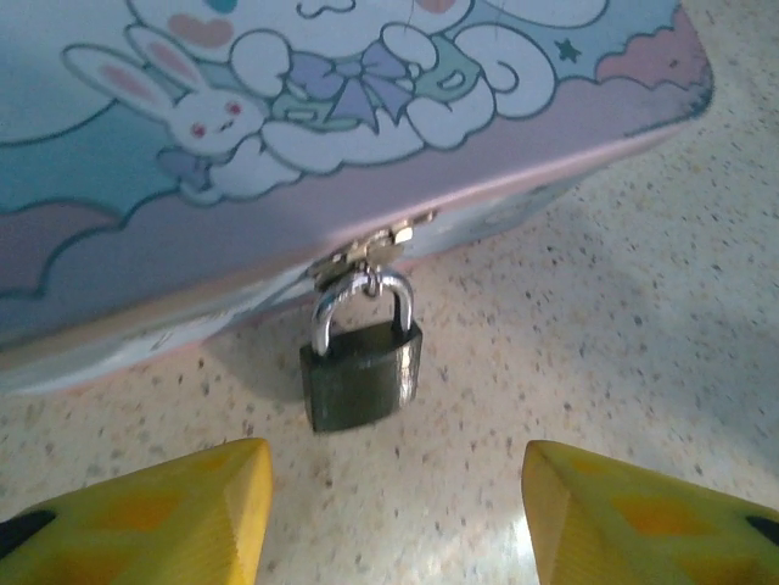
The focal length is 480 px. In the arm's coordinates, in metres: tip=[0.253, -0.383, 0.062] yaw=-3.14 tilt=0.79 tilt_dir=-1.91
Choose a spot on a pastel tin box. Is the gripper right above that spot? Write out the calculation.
Pastel tin box: pixel (196, 146)
Where the gripper would land: (344, 451)
Error right in the image ≈ -0.040 m
Error up in the image ≈ 0.048 m
Image right, in the arm's axes = (cos(yaw), sin(yaw)) = (cos(-3.14), sin(-3.14)) = (-1.000, -0.002)
Image up, in the arm's axes = (-sin(yaw), cos(yaw)) = (0.002, -1.000)
Move = error right * image right + error up * image up = -0.040 * (-1.000, -0.002) + 0.048 * (0.002, -1.000) = (0.040, -0.048) m
Target = tip + move = (0.253, -0.383) + (0.040, -0.048) = (0.293, -0.431) m
Length of the move = sqrt(0.040^2 + (-0.048)^2) = 0.062 m
Lined up (within 0.02 m)? 0.062 >= 0.02, so no
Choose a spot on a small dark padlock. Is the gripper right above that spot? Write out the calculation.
Small dark padlock: pixel (360, 372)
Where the gripper would land: (344, 451)
Error right in the image ≈ -0.002 m
Error up in the image ≈ 0.020 m
Image right, in the arm's axes = (cos(yaw), sin(yaw)) = (cos(-3.14), sin(-3.14)) = (-1.000, -0.002)
Image up, in the arm's axes = (-sin(yaw), cos(yaw)) = (0.002, -1.000)
Move = error right * image right + error up * image up = -0.002 * (-1.000, -0.002) + 0.020 * (0.002, -1.000) = (0.002, -0.020) m
Target = tip + move = (0.253, -0.383) + (0.002, -0.020) = (0.255, -0.403) m
Length of the move = sqrt(0.002^2 + (-0.020)^2) = 0.02010 m
Lined up (within 0.02 m)? 0.02010 >= 0.02, so no
